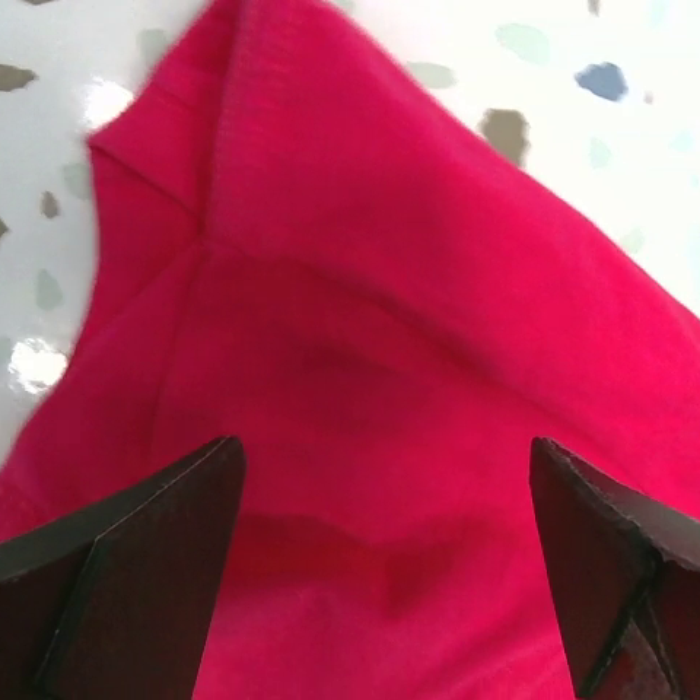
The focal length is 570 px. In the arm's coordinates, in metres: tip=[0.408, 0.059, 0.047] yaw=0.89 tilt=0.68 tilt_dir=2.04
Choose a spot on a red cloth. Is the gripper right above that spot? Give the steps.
Red cloth: at (337, 285)
Going straight down, the gripper lands at: (357, 411)
Error right in the picture ≈ -0.006 m
Error up in the picture ≈ 0.040 m
Picture right, in the arm's axes = (cos(yaw), sin(yaw)) = (cos(0.89), sin(0.89)) = (0.629, 0.777)
Picture up, in the arm's axes = (-sin(yaw), cos(yaw)) = (-0.777, 0.629)
Move = error right × picture right + error up × picture up = -0.006 × (0.629, 0.777) + 0.040 × (-0.777, 0.629) = (-0.035, 0.020) m
Goal = tip + move = (0.408, 0.059) + (-0.035, 0.020) = (0.373, 0.079) m
Distance to move = √((-0.035)² + 0.020²) = 0.040 m
Lined up (within 0.02 m)? 0.040 ≥ 0.02, so no
